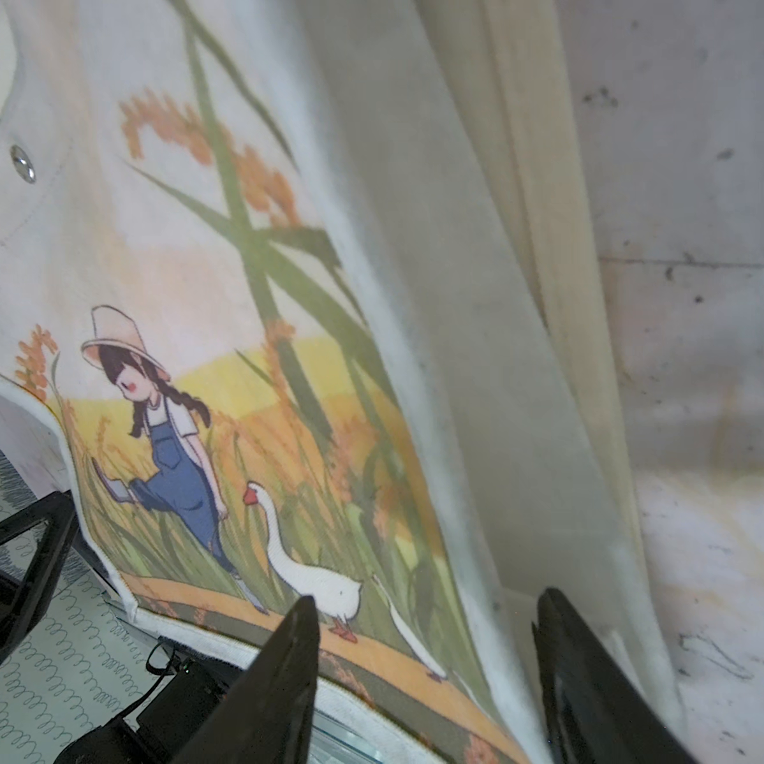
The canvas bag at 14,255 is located 198 mm from the end effector's fingertips.
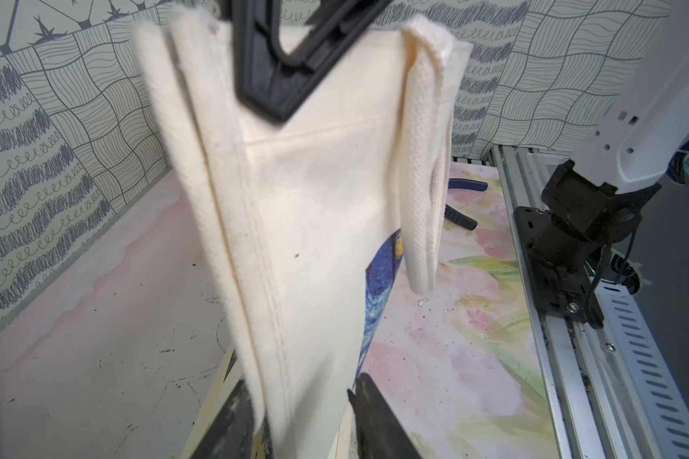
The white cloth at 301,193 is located 64 mm from the end effector's fingertips.
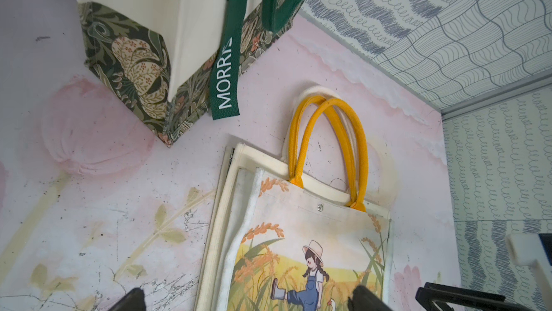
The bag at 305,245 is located 247 mm from the end effector's fingertips.
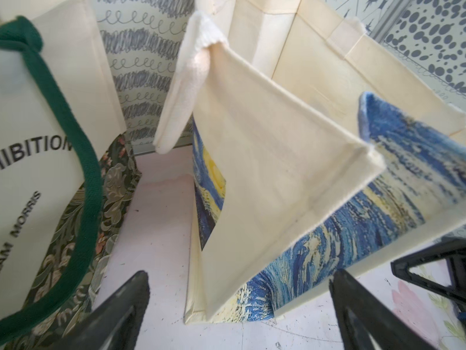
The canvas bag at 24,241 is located 180 mm from the end effector's fingertips.
